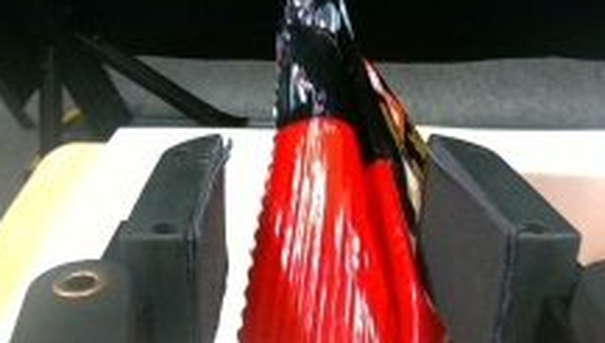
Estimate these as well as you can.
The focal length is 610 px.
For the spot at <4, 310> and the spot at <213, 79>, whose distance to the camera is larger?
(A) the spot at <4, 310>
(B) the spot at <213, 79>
(B)
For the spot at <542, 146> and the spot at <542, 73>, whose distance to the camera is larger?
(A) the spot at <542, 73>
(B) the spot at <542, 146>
(A)
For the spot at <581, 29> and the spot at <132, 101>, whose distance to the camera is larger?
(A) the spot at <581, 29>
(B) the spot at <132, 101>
(B)
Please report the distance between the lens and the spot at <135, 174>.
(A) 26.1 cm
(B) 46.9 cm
(B)
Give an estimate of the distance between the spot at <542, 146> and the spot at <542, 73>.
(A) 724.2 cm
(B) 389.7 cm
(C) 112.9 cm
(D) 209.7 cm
(C)
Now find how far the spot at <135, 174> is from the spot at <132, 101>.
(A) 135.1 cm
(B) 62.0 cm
(A)
